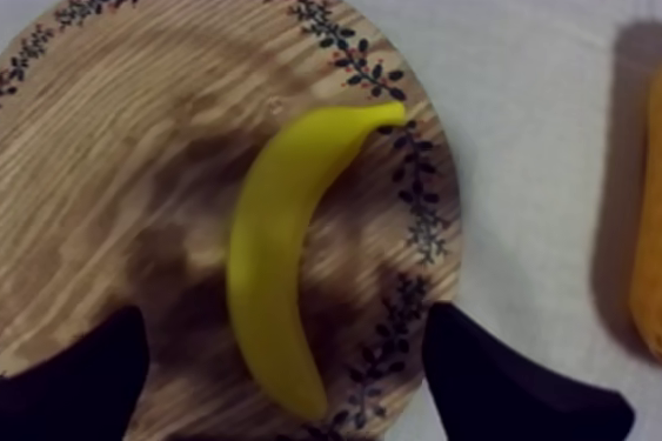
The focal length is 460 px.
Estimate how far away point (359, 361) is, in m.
0.202
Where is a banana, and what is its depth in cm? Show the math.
Location: (273, 264)
Opposite edges: (260, 384), (336, 106)
Size in pixels = sqrt((336 - 260)^2 + (384 - 106)^2) = 288 px
Physical size: about 12.5 cm
Depth = focal length * physical size / size in pixels = 460 * 12.5 / 288 = 20.0 cm
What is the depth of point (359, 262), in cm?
20.8
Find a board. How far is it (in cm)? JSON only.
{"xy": [84, 175], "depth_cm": 22.1}
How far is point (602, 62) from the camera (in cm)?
22.1
